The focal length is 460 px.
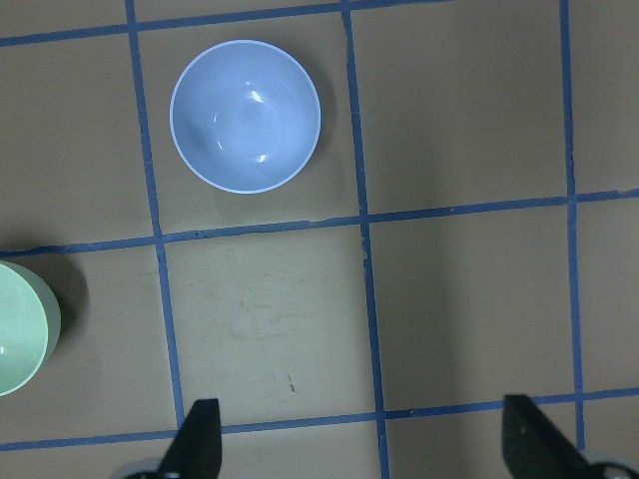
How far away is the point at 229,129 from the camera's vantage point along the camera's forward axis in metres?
0.51

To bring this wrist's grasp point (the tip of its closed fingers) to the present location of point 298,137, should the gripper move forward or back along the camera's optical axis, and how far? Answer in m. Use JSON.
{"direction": "forward", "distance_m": 0.332}

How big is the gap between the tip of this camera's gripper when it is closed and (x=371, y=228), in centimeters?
38.9

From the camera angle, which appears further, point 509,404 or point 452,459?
point 452,459

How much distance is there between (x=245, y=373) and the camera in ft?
1.82

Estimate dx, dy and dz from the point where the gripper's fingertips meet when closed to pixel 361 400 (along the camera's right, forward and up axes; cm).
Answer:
(3.5, 39.8, -13.5)

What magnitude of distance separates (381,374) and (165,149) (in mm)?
367

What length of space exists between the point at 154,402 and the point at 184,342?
8.4 centimetres

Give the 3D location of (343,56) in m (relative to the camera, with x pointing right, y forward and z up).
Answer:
(0.024, 0.522, 0.209)

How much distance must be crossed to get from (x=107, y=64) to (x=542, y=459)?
566 millimetres

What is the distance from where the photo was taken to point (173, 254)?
0.54 meters

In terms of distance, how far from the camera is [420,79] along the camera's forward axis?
1.718 feet

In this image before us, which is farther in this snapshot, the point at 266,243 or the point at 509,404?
the point at 266,243

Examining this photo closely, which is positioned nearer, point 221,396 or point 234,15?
point 234,15

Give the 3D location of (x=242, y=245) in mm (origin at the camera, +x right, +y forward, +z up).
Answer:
(-94, 542, -5)

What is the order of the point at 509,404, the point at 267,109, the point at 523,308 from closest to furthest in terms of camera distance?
the point at 509,404, the point at 267,109, the point at 523,308

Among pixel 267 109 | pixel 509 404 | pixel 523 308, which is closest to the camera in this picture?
pixel 509 404

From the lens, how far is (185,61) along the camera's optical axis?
20.60 inches

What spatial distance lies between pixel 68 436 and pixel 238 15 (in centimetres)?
54.0

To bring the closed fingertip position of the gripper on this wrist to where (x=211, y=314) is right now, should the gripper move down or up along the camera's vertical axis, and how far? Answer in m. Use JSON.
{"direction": "down", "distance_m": 0.030}

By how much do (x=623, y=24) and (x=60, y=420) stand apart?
0.81 meters

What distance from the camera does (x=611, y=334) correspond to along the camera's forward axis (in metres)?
0.55

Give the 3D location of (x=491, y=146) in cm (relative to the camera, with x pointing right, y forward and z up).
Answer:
(19.4, 52.9, 10.9)

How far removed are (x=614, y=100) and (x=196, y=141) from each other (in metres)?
0.47

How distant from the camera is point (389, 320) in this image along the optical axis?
54.9 cm

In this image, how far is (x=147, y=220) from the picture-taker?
0.54m

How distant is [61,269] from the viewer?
546mm
